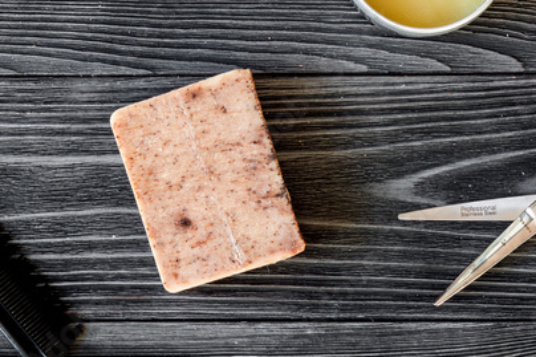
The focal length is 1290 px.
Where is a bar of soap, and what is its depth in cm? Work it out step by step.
Pixel: (207, 182)
Edge pixels: (178, 89), (236, 272)
Apparent size = √((236 − 178)² + (272 − 89)²) = 192 px
True size ≈ 8.0 cm
Depth = focal length × true size / apparent size = 1290 × 8.0 / 192 = 53.8 cm
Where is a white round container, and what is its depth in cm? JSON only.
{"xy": [396, 23], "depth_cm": 53.6}
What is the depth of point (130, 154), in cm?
54.1
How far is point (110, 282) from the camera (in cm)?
56.1
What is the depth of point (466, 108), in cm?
56.4
